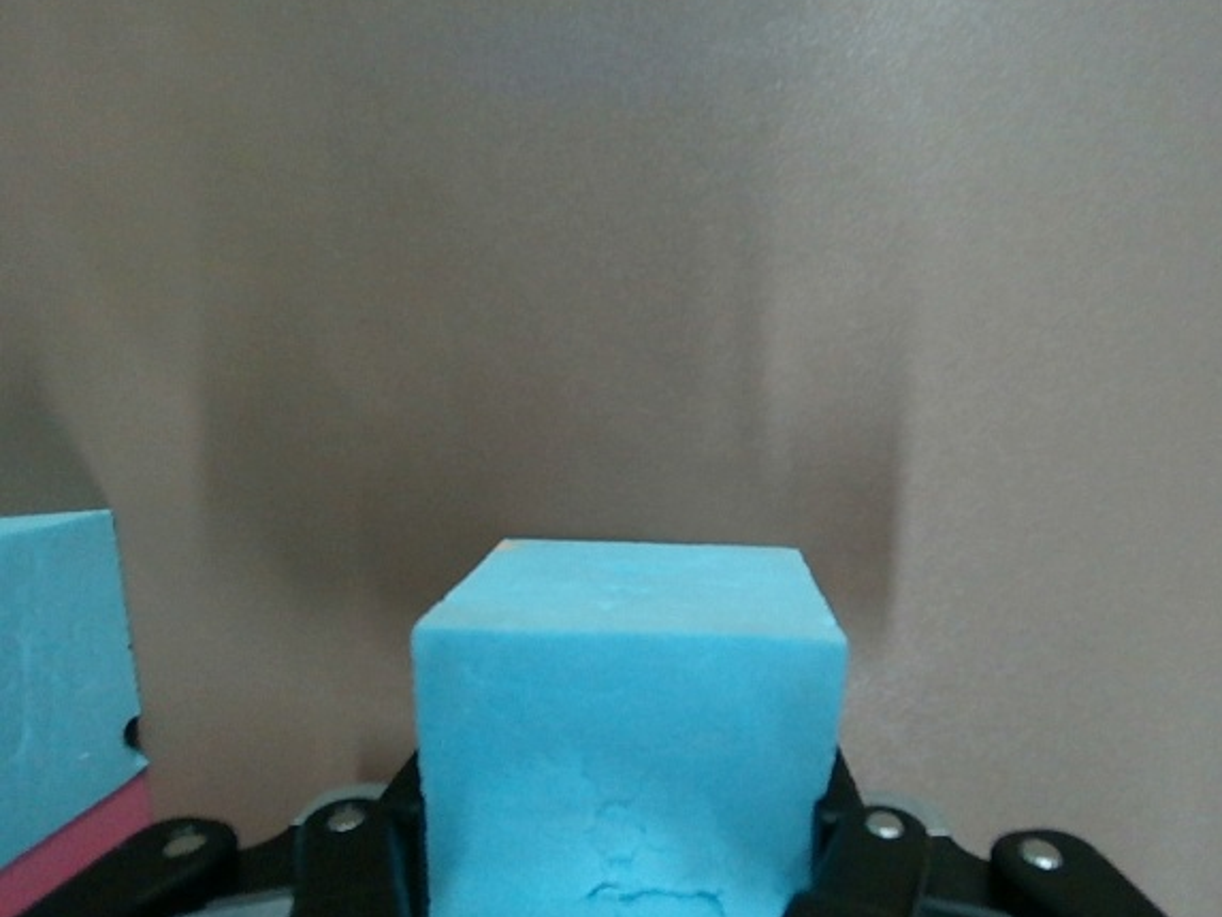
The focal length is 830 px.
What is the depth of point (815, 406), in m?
0.169
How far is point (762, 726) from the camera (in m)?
0.114
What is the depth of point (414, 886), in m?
0.115
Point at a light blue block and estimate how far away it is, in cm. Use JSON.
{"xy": [628, 700], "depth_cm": 11.3}
